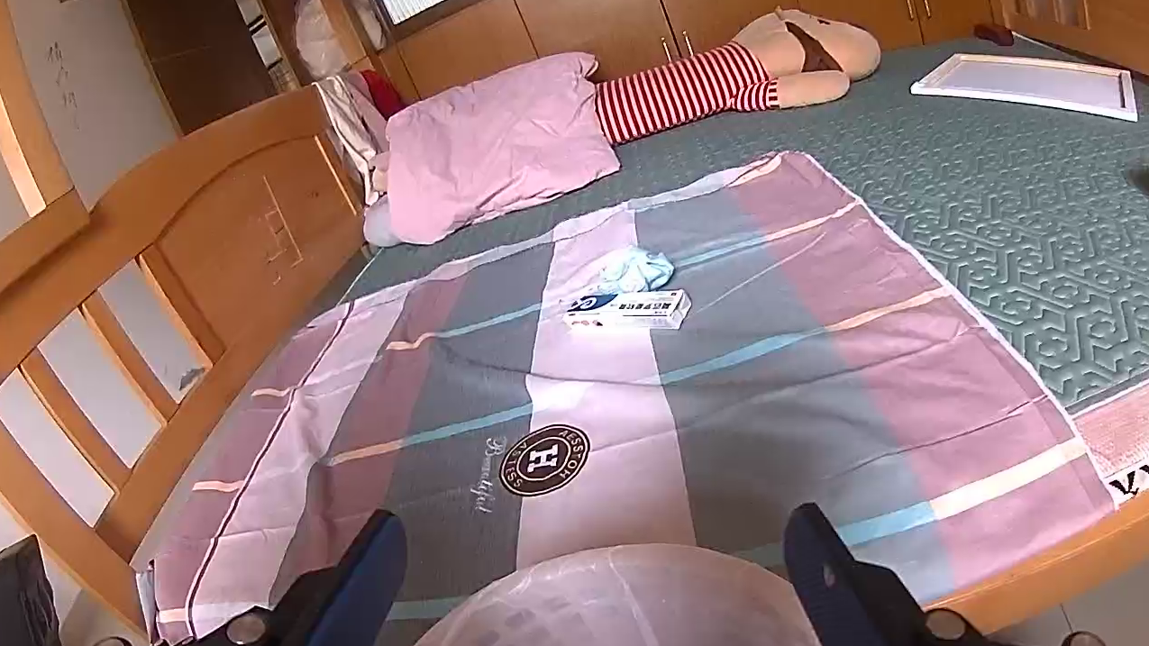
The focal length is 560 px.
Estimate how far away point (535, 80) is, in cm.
113.2
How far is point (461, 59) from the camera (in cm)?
139.5
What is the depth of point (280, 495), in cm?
55.6
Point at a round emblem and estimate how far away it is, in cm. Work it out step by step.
Position in the image: (550, 455)
Endpoints: (501, 482), (588, 438)
Apparent size = √((588 − 501)² + (482 − 438)²) = 97 px
Physical size ≈ 8.2 cm
Distance = focal length × physical size / apparent size = 560 × 8.2 / 97 = 47.3 cm
